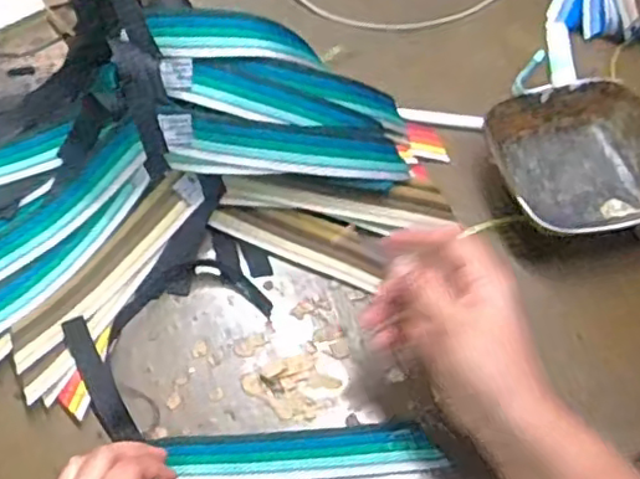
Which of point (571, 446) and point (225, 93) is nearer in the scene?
point (571, 446)

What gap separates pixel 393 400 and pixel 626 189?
0.802 ft

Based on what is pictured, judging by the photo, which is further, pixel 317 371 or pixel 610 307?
pixel 610 307

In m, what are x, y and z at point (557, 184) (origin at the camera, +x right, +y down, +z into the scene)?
(0.178, -0.041, 0.586)

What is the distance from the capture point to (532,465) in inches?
15.65

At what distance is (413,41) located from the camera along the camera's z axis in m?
0.661

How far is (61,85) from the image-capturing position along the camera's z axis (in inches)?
20.77

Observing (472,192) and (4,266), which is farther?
(472,192)

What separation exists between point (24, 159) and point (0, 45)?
14.5cm

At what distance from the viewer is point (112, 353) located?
0.482m

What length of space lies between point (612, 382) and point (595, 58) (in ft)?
0.986

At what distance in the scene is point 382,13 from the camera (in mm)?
698

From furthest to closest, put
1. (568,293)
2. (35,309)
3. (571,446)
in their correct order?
1. (568,293)
2. (35,309)
3. (571,446)

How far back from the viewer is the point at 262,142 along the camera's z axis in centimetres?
52.5

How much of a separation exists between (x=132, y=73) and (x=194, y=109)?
0.185 feet

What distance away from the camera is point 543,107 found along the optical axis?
0.594 m

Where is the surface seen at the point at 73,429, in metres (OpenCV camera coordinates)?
(-0.168, 0.131, 0.458)

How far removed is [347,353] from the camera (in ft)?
1.642

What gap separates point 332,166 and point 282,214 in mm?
52

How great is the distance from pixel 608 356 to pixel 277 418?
0.235 meters

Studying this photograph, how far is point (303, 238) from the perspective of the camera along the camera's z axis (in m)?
0.544

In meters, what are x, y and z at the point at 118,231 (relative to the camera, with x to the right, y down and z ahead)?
(-0.147, -0.006, 0.500)

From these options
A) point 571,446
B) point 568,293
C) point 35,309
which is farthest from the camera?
point 568,293
